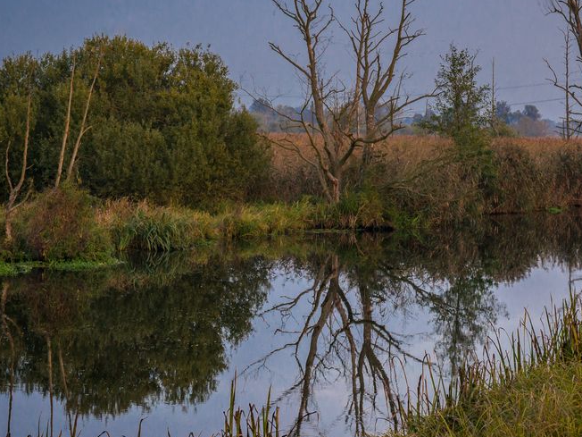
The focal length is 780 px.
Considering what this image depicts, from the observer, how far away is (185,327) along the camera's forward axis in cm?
1100

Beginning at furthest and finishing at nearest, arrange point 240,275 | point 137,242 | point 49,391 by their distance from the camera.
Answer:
1. point 137,242
2. point 240,275
3. point 49,391

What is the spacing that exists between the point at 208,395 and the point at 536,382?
11.0ft

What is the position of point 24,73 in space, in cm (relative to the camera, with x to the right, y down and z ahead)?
(-786, -429, 2368)

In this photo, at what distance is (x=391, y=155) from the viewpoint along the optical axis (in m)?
25.0

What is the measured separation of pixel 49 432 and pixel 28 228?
389 inches

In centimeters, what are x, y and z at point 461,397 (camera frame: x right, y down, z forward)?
(137, 143, 619)

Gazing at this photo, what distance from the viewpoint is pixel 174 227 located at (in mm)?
18847

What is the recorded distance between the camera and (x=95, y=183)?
72.6 feet

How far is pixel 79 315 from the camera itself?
1148cm

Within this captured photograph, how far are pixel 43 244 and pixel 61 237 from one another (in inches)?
15.2

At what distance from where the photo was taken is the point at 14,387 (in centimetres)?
823

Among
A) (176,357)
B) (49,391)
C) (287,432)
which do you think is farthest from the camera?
(176,357)

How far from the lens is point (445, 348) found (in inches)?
375

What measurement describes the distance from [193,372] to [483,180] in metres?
19.2

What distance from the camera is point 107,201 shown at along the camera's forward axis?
20382 mm

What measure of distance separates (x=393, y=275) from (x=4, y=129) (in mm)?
12554

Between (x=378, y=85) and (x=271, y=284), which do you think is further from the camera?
(x=378, y=85)

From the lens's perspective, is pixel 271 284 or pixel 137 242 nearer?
pixel 271 284

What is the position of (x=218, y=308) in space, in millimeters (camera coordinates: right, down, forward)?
(-1124, 1401, 12280)

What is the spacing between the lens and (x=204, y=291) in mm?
13424

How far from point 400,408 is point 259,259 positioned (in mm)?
11303
